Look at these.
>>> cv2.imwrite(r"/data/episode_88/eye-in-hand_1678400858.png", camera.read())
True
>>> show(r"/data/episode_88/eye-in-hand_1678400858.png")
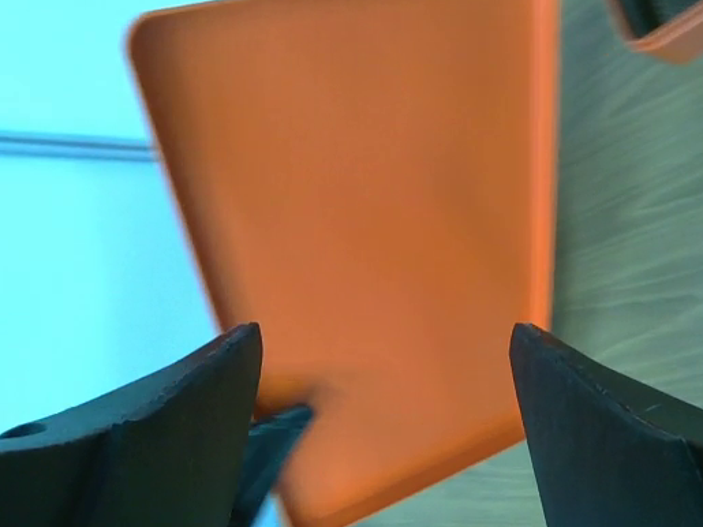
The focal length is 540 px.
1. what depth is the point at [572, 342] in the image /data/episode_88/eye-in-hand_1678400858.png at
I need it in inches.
16.7 inches
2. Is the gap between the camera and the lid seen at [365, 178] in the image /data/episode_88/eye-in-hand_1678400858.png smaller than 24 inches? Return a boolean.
true
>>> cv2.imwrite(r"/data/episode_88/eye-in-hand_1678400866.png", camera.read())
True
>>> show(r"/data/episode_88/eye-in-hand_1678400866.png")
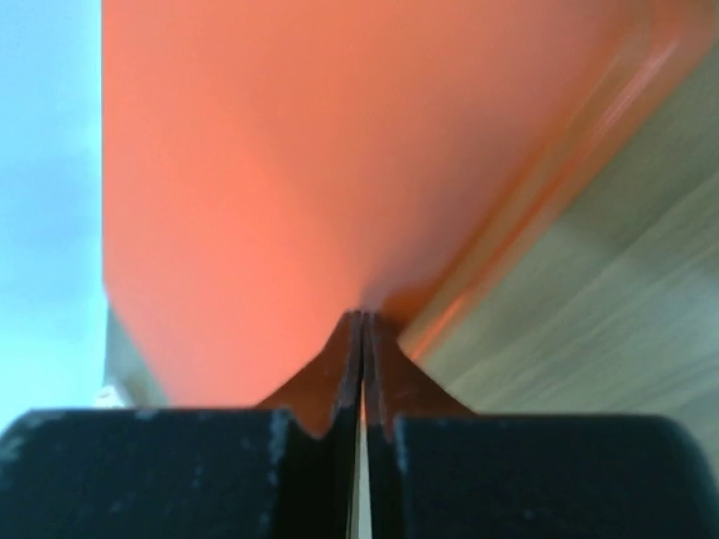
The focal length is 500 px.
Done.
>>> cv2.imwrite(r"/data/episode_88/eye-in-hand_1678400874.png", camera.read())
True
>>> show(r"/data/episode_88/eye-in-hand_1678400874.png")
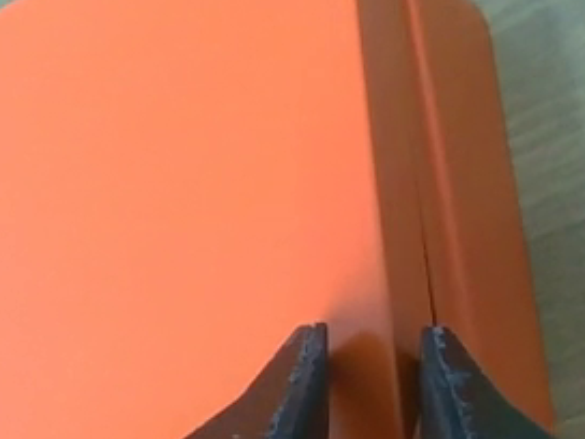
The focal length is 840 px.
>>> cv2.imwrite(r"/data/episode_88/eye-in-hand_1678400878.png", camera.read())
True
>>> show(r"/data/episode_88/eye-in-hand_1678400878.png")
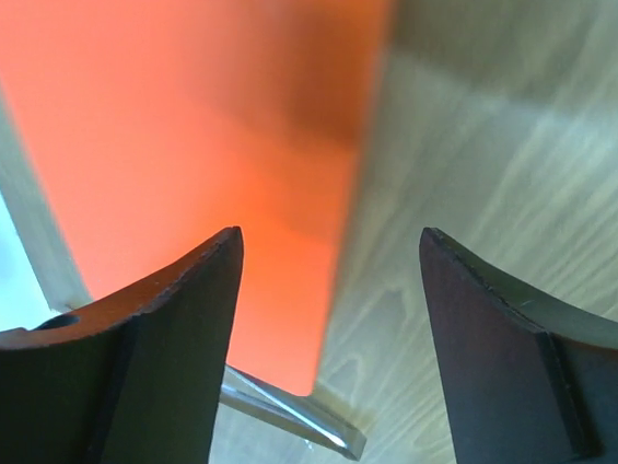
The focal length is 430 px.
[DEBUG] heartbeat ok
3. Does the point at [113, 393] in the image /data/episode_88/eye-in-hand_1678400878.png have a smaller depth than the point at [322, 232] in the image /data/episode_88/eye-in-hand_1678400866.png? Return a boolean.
true
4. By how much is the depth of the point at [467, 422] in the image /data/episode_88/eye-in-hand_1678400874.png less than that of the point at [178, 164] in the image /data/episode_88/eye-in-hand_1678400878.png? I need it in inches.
4.5 inches
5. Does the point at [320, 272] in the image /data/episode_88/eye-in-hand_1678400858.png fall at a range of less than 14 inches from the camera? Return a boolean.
true
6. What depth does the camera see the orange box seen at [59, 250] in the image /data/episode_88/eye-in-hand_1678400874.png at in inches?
7.7 inches
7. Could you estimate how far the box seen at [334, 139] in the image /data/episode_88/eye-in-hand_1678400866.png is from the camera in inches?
5.5 inches
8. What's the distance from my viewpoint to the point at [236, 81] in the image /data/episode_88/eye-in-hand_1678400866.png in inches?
6.4 inches
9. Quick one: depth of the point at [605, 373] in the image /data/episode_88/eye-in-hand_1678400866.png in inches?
7.4 inches
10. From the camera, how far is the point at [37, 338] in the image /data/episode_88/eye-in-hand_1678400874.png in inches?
7.6 inches
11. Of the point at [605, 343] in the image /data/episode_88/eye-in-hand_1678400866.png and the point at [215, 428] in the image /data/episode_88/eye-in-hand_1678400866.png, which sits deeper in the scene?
the point at [605, 343] in the image /data/episode_88/eye-in-hand_1678400866.png
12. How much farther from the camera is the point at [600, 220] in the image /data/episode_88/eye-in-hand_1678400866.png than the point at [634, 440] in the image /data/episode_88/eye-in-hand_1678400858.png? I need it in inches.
4.1 inches
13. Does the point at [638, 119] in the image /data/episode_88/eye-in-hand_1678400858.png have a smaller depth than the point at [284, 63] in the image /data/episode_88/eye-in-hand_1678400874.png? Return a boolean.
false
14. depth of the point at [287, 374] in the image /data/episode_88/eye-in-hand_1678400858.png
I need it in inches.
11.6 inches
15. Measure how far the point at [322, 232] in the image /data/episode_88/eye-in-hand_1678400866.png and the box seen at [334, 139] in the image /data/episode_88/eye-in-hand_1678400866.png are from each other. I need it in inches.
1.2 inches
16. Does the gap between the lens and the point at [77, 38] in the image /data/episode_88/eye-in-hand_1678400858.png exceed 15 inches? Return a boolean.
true
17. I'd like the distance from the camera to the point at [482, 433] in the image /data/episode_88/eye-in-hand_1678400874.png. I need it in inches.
4.3 inches
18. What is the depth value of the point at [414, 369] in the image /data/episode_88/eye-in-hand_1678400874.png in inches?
5.8 inches
